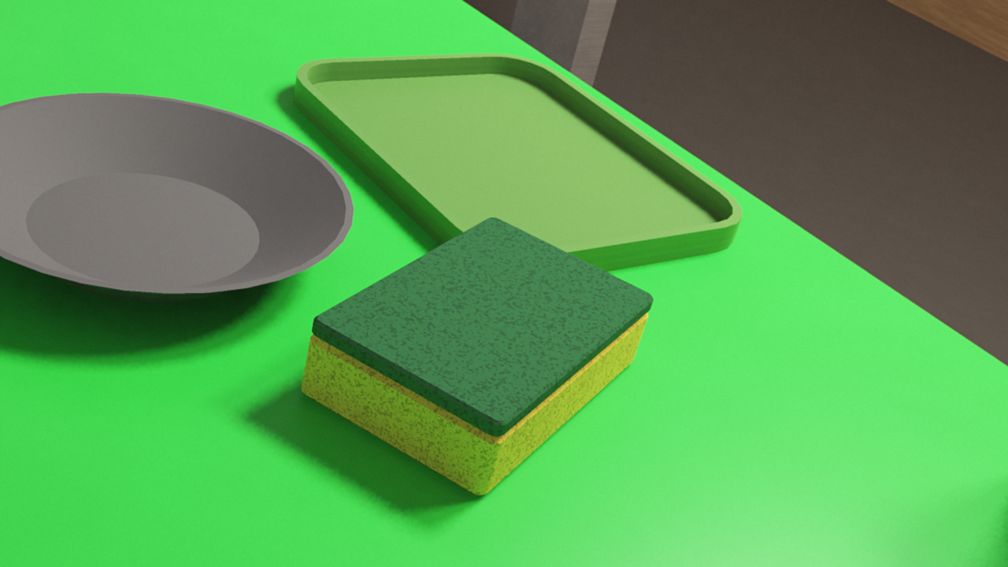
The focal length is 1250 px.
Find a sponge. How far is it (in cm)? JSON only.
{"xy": [476, 350], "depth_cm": 39.4}
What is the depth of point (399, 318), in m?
0.40
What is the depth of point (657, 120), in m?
2.39
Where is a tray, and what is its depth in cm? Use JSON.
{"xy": [514, 156], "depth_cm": 59.1}
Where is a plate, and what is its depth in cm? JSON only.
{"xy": [161, 197], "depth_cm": 48.2}
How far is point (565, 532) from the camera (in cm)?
37.5
